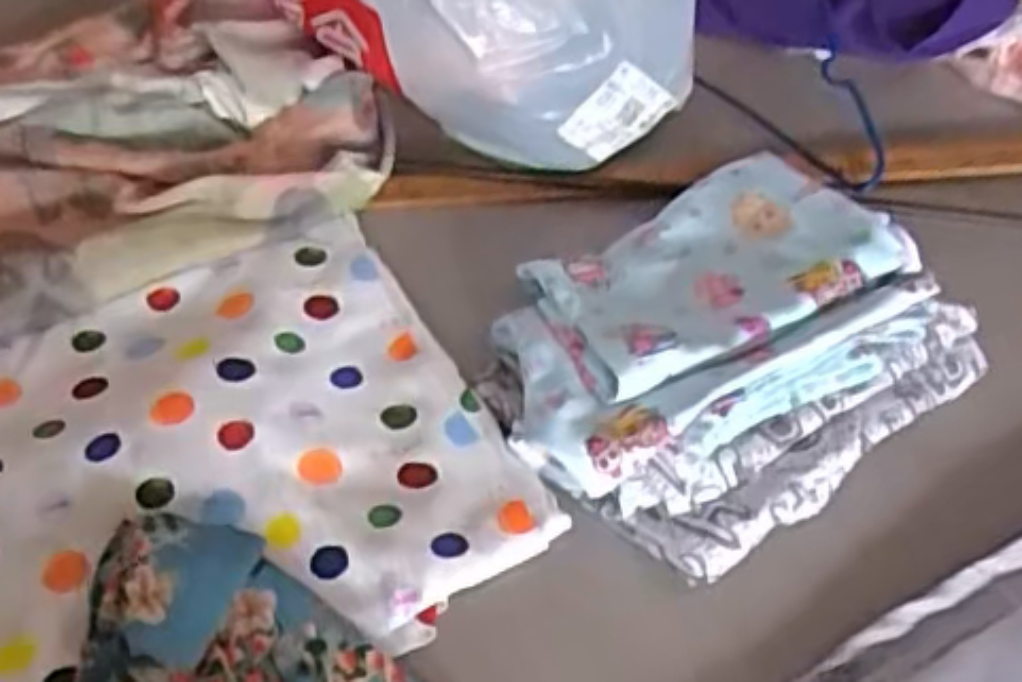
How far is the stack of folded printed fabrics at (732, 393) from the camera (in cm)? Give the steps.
Edges: (554, 489), (891, 216)
Physical size ≈ 23.3 cm
Size in the image = sqrt((891 - 554)^2 + (489 - 216)^2) = 434 px
Focal length ≈ 1180 px
Distance = focal length * physical size / size in the image = 1180 * 23.3 / 434 = 63.4 cm
